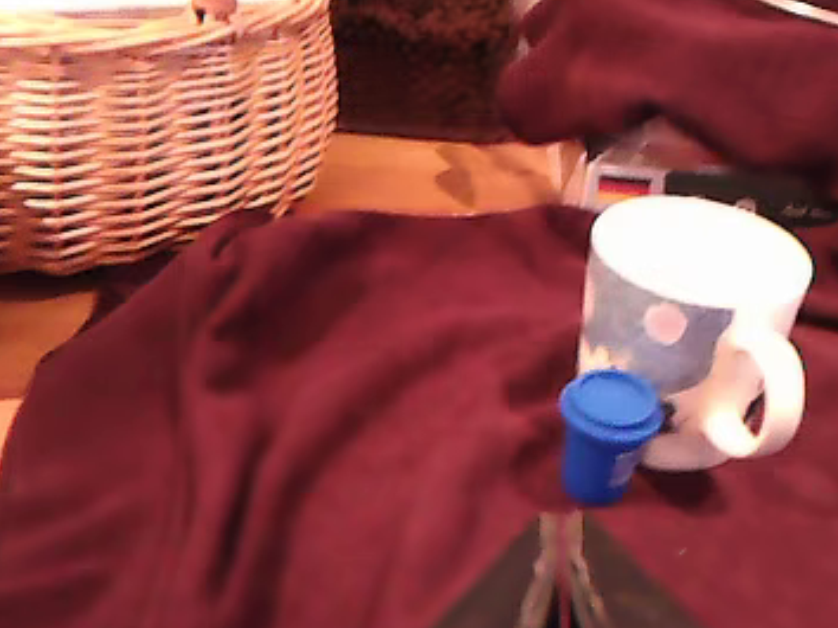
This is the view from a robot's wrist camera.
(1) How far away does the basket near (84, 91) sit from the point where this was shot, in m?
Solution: 0.411 metres.
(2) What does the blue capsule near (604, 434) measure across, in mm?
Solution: 32 millimetres.
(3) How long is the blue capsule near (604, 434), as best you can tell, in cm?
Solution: 4.8 centimetres.
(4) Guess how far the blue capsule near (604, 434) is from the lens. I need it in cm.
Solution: 36.6 centimetres.
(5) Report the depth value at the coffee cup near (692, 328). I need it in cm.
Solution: 37.5 centimetres.
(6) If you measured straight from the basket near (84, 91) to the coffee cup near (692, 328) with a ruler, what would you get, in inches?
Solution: 9.7 inches.
